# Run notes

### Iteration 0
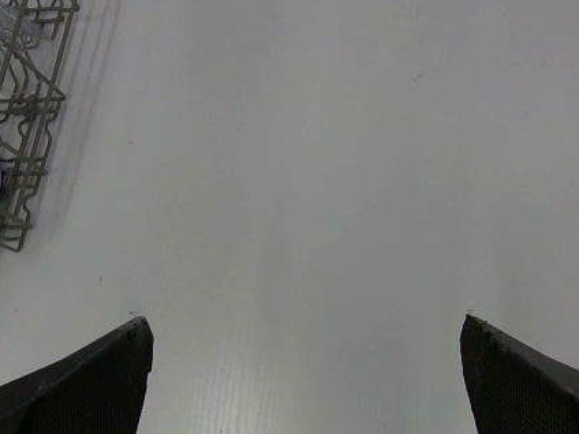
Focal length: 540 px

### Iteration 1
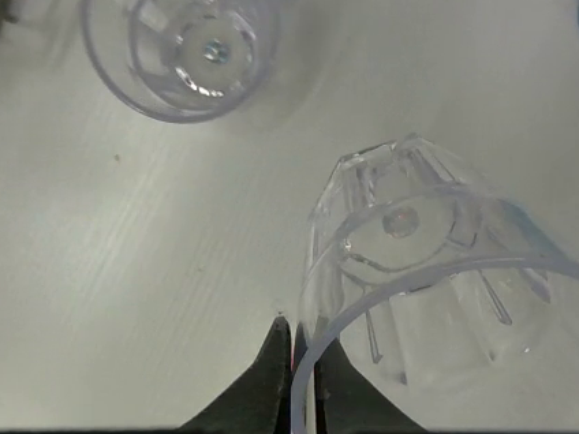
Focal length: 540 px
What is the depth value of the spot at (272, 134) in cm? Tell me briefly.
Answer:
32.2cm, roughly.
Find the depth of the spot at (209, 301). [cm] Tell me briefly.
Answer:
Somewhere near 33.6cm.
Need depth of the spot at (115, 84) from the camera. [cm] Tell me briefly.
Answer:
It's 31.5cm away.
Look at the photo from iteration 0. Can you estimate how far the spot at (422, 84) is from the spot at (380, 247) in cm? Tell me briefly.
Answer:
Estimated: 15.6cm.
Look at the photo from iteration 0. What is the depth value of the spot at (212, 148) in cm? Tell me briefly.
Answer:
Somewhere near 50.7cm.
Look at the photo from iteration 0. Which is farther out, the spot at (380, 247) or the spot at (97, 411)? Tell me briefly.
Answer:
It would be the spot at (380, 247).
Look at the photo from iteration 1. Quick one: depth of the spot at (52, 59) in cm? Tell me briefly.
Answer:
Approximately 31.9cm.
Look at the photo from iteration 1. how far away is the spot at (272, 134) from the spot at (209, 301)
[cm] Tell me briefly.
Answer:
Around 11.0cm.
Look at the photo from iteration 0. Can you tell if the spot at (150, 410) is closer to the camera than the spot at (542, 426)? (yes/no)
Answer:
no
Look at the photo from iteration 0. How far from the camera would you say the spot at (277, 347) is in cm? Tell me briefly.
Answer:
The depth is 42.5cm.
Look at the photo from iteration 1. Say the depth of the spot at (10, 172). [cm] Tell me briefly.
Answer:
The camera is 32.8cm from the spot at (10, 172).
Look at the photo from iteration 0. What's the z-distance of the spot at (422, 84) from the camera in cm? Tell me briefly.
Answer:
Looks like 48.0cm.
